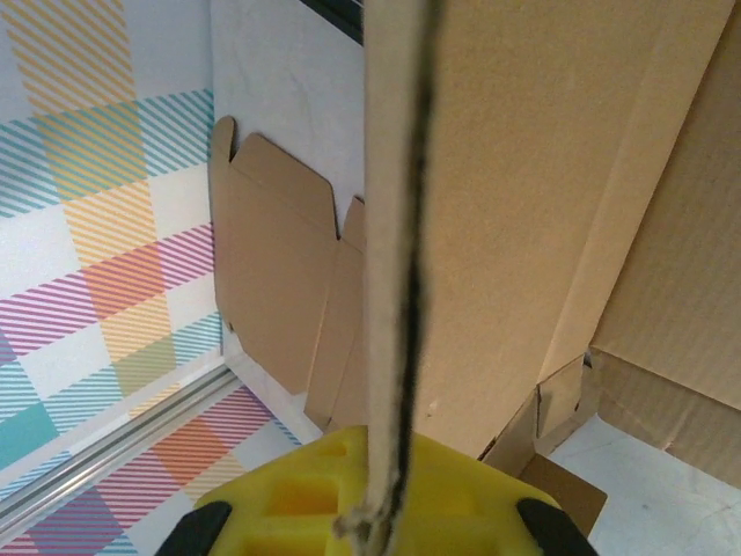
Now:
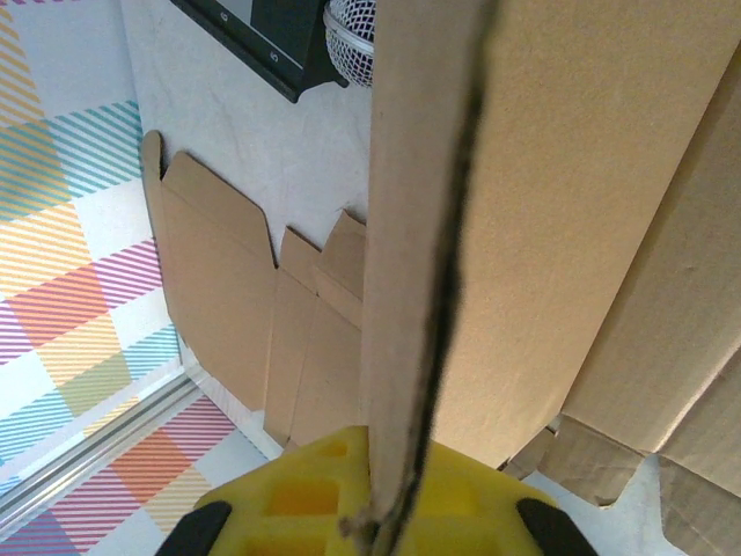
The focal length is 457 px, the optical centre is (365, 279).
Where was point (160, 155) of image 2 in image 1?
[231, 138]
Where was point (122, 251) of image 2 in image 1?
[183, 233]
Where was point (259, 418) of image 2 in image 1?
[301, 401]
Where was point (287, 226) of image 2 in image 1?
[355, 196]
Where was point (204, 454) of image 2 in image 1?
[240, 442]
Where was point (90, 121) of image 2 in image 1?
[172, 105]
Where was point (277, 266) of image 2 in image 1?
[339, 239]
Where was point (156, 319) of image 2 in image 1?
[205, 304]
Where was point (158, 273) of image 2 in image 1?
[211, 259]
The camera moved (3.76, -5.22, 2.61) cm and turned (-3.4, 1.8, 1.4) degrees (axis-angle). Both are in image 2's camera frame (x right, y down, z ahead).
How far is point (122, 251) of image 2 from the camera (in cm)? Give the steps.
In image 1: (183, 233)
Lens distortion: small
Without the rotation = (183, 233) rotated by (3.4, -1.8, -1.4) degrees = (163, 209)
Shift in y = 209 - 251 = -42 px
Pixels from centre = 209 - 279 = -70 px
Depth = (focal length * move down - pixels from centre * move ahead) / shift = (457 * (-5.22) - (-70) * 2.61) / (-42) = (-2385.54 - (-182.7)) / (-42) = -2202.84 / (-42) = 52.4 cm
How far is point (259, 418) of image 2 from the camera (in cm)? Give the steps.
In image 1: (301, 401)
Lens distortion: small
Without the rotation = (301, 401) rotated by (3.4, -1.8, -1.4) degrees = (290, 375)
Shift in y = 375 - 418 = -43 px
Pixels from centre = 375 - 279 = 96 px
Depth = (focal length * move down - pixels from centre * move ahead) / shift = (457 * (-5.22) - 96 * 2.61) / (-43) = (-2385.54 - 250.56) / (-43) = -2636.1 / (-43) = 61.3 cm
